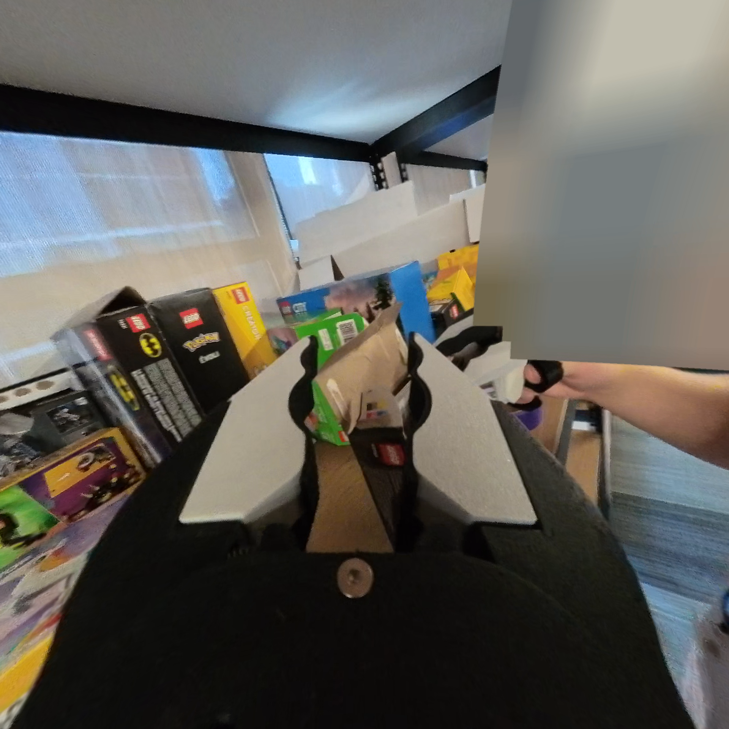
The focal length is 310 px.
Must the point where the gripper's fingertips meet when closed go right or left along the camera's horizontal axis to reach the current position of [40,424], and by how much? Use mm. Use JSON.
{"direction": "left", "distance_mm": 370}

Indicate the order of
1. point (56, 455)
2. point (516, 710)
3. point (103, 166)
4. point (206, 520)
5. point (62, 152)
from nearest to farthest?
point (516, 710) < point (206, 520) < point (56, 455) < point (62, 152) < point (103, 166)

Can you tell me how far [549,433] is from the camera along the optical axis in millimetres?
352

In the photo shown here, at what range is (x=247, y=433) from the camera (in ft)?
0.271

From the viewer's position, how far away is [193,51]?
18.03 inches

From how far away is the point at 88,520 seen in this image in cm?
28.4

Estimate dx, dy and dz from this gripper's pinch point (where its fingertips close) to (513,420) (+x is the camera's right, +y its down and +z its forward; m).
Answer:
(0.043, 0.030, -0.066)

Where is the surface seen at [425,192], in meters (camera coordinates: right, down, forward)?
(0.275, -0.773, 1.373)

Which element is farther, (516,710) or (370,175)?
(370,175)

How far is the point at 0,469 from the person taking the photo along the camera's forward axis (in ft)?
1.069

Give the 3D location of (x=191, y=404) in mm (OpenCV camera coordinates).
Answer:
(-185, 42, 326)

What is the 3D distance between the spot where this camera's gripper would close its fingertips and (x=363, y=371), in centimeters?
7.7

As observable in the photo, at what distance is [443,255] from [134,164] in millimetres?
615

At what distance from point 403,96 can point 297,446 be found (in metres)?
1.023

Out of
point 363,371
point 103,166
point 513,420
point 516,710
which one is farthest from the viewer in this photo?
point 103,166

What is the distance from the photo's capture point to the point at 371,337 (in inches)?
9.70

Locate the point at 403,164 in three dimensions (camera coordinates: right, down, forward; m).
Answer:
(0.149, -0.771, 1.180)

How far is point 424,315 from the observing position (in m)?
0.448

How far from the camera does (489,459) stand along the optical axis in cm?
7.5

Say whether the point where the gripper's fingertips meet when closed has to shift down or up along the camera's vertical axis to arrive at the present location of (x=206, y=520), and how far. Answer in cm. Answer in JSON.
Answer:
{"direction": "down", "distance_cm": 4.6}

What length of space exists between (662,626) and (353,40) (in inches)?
73.36

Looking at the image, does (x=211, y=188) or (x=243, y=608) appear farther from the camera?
(x=211, y=188)

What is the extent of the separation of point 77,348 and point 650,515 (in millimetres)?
2057

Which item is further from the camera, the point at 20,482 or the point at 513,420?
the point at 20,482

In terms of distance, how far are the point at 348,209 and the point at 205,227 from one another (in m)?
0.321

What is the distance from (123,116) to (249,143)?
0.251m

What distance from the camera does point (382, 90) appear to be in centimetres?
73.3
